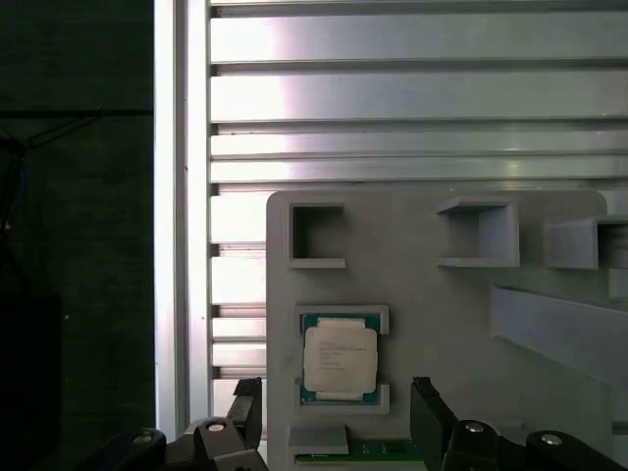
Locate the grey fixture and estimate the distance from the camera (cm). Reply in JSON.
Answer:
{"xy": [442, 325], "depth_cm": 24.5}

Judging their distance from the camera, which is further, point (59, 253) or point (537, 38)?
point (59, 253)

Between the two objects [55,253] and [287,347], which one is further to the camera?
[55,253]

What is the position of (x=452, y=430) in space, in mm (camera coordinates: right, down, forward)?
(39, 53, 108)

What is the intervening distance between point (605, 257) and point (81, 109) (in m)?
1.283

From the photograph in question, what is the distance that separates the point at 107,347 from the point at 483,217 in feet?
3.712

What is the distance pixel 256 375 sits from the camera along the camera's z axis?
252 millimetres

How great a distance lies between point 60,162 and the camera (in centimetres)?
111.1

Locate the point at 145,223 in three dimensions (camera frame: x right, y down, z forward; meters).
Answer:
(-0.471, -0.046, 1.100)

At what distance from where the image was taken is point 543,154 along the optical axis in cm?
25.4

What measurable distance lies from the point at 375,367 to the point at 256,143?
0.526ft

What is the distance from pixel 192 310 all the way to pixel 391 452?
150 mm

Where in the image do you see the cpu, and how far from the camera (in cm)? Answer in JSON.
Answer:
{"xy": [340, 358], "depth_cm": 23.0}

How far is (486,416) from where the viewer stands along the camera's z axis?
0.244m

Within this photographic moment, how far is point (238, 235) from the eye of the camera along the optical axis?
256 millimetres

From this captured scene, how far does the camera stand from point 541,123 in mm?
254

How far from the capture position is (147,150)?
3.631ft

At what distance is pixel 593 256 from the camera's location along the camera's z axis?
207 mm
